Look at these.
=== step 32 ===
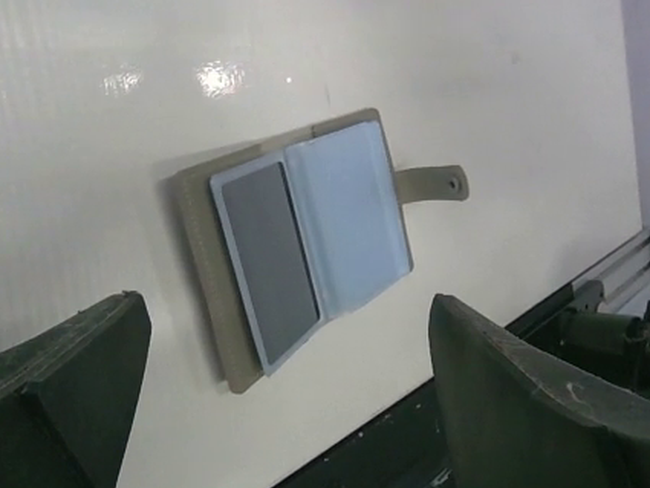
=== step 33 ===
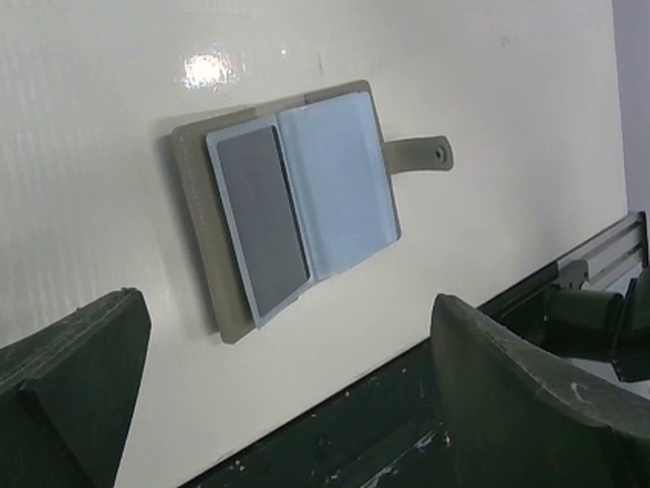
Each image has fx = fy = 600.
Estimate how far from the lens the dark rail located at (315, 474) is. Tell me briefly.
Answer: Its depth is about 34.7 cm.
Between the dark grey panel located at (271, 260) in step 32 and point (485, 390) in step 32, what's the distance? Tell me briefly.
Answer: 18.9 cm
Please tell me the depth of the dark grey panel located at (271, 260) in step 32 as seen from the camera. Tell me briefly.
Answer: It's roughly 28.1 cm from the lens.
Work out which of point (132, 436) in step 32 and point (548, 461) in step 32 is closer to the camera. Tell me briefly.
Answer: Point (548, 461) in step 32 is nearer.
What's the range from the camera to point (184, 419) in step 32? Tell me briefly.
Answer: Somewhere near 26.3 cm.
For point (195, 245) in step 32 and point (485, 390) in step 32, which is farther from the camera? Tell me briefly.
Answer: My answer is point (195, 245) in step 32.
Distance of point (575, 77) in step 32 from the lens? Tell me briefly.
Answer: Around 58.0 cm.
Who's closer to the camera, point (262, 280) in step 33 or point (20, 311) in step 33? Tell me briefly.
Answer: Point (20, 311) in step 33 is closer to the camera.
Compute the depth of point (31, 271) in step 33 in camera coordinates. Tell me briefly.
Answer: 22.7 cm, roughly.
